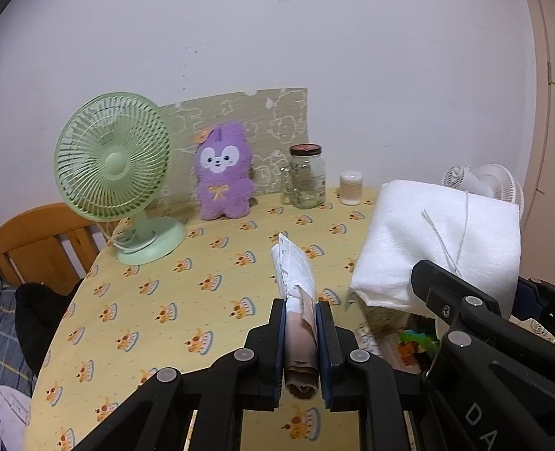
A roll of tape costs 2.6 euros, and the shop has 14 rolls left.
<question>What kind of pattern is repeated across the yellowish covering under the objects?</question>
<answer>Small orange and purple motifs</answer>
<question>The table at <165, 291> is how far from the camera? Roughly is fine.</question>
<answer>15 inches</answer>
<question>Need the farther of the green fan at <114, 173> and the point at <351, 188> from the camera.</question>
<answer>The point at <351, 188></answer>
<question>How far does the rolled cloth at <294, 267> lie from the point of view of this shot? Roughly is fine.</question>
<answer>5 inches</answer>
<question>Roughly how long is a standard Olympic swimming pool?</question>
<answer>50 metres</answer>
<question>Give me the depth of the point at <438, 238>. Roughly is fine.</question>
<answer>4 inches</answer>
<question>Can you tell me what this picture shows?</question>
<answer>A black gripper reaches over a patterned tabletop with a pale green fan, a purple plush toy, a glass jar and a white bag on it.</answer>
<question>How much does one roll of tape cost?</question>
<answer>2.6 euros</answer>
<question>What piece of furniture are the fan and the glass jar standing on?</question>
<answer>Table</answer>
